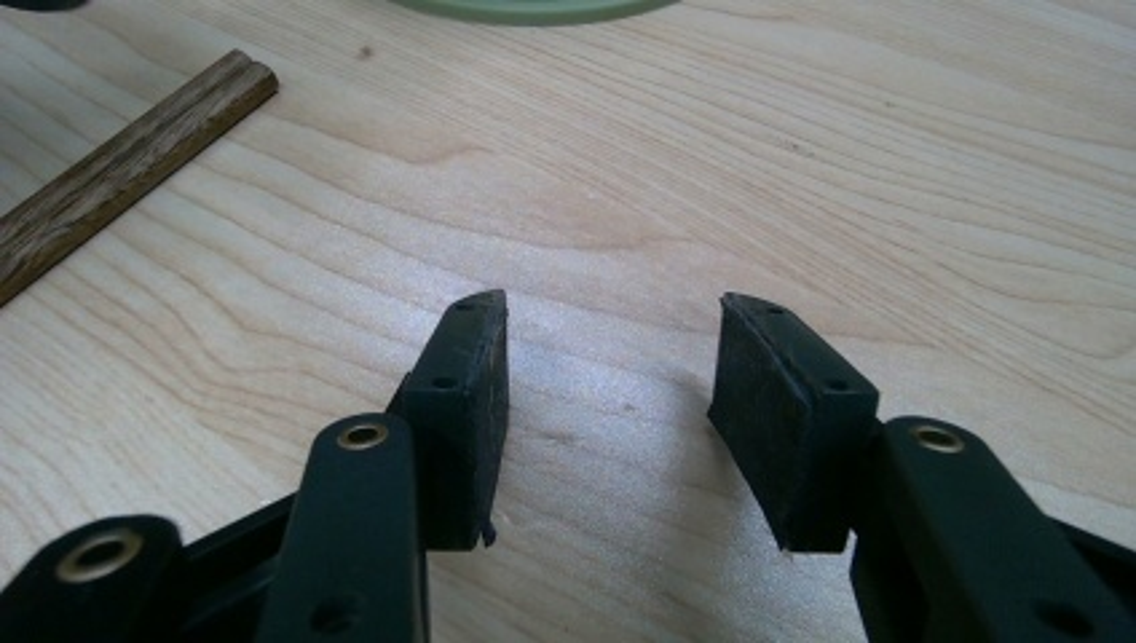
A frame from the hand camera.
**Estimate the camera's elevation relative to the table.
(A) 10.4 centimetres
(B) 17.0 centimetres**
A

